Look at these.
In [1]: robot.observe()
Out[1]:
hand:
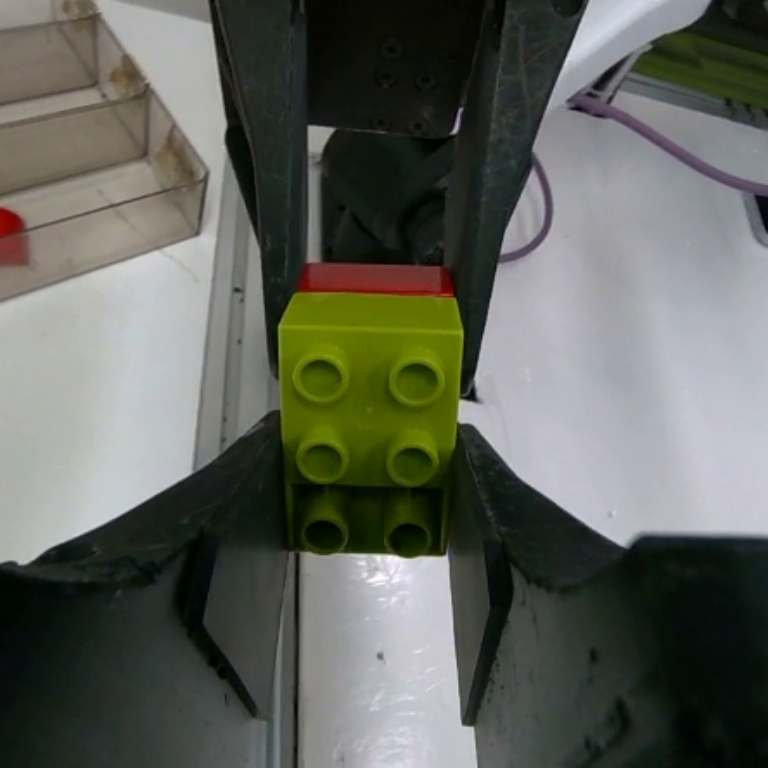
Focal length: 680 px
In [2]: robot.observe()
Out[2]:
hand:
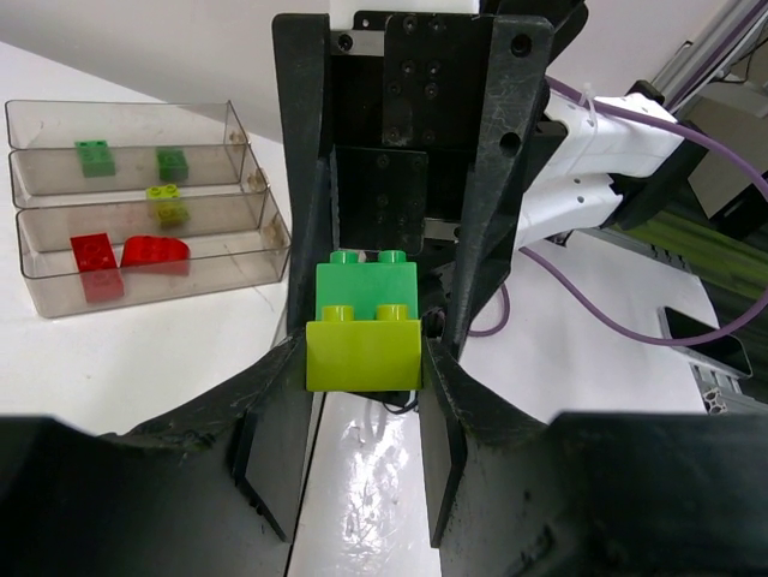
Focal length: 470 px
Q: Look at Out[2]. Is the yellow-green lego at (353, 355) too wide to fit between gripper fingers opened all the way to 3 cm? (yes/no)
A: No.
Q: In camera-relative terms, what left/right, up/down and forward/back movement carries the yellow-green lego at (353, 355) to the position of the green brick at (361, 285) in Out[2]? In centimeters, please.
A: Right 0.2 cm, up 1.9 cm and forward 1.6 cm.
